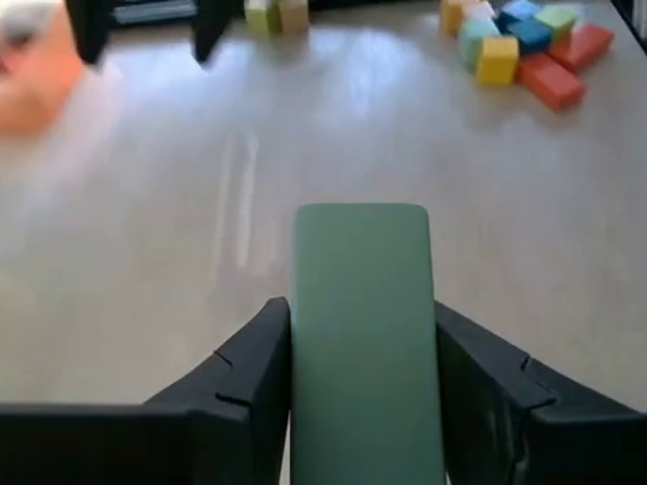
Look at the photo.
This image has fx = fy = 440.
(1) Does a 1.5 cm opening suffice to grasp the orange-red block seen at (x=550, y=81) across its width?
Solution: no
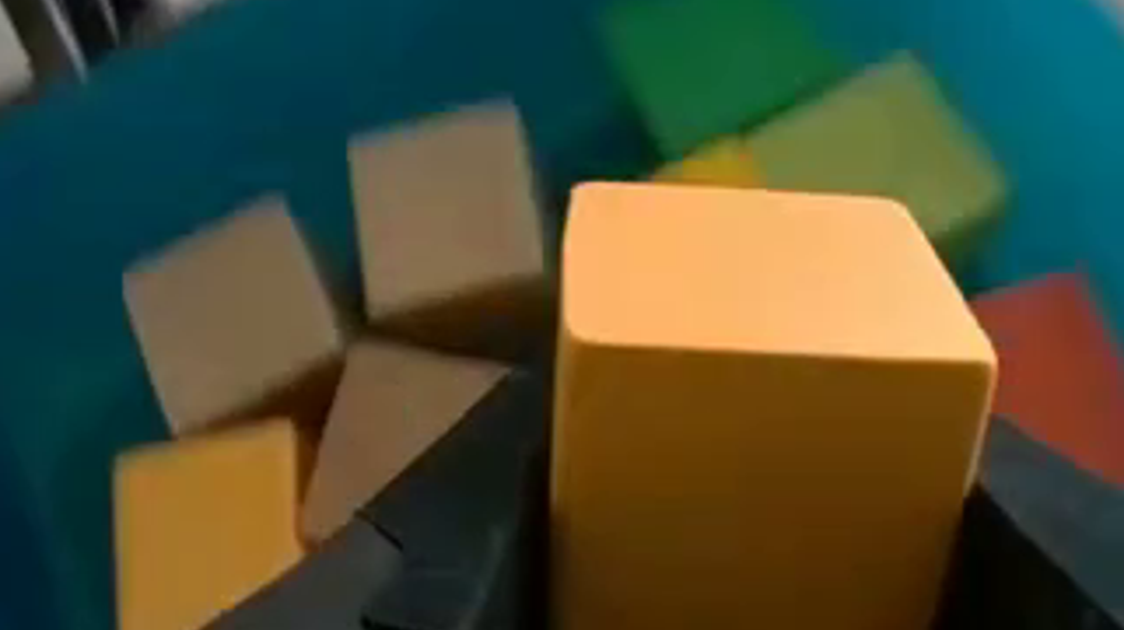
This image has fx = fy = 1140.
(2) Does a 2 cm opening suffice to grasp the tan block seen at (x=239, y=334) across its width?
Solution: no
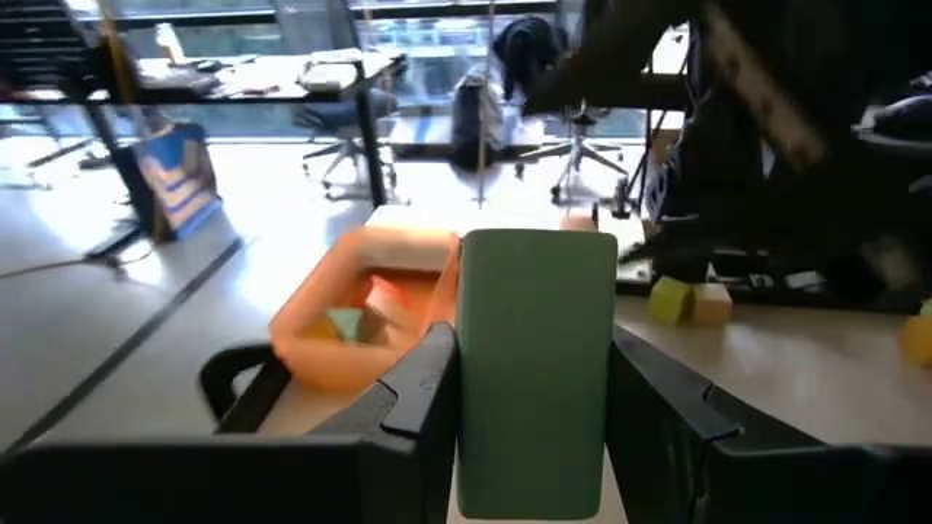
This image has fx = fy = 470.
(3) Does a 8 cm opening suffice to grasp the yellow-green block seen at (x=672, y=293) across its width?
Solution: yes
